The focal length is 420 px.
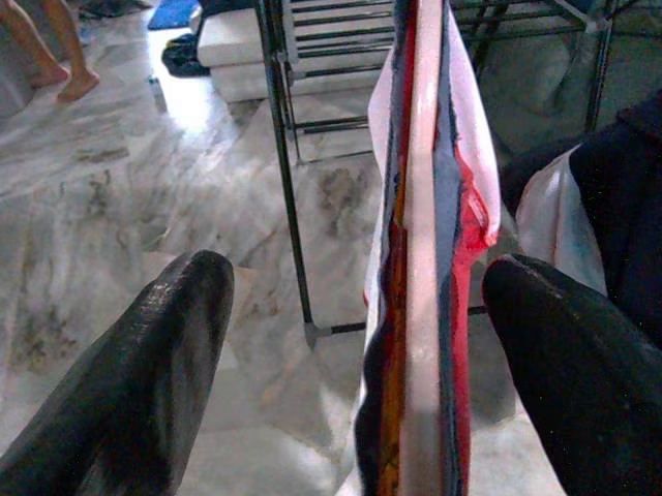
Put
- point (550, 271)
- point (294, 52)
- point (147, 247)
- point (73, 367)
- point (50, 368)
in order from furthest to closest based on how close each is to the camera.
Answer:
point (147, 247), point (50, 368), point (294, 52), point (550, 271), point (73, 367)

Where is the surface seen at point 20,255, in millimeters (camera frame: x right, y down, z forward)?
(-788, 28, 1038)

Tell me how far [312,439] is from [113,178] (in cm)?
93.8

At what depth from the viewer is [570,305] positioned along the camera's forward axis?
71mm

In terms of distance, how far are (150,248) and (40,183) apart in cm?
49.1

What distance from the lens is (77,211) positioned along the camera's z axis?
112.7 centimetres

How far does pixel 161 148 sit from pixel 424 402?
1.367 m

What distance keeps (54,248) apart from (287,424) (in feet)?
2.483

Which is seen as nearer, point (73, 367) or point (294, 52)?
point (73, 367)

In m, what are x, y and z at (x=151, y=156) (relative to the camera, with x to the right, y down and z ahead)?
(-0.552, -0.266, 1.257)

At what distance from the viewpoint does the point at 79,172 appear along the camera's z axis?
1236 millimetres

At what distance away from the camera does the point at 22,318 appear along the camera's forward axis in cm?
92.1

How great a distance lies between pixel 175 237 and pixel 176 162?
0.303 metres

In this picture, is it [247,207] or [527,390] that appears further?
[247,207]

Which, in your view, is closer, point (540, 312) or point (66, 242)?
point (540, 312)

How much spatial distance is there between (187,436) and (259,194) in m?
1.070

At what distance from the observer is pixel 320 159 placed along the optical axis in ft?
3.902

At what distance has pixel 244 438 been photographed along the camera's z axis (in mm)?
732

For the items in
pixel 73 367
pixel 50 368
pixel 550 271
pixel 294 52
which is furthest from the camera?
pixel 50 368

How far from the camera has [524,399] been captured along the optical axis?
0.083 m

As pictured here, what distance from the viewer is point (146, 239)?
3.412ft

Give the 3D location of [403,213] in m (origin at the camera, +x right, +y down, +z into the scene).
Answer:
(0.014, -0.006, 0.085)

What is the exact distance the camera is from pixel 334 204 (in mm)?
1085
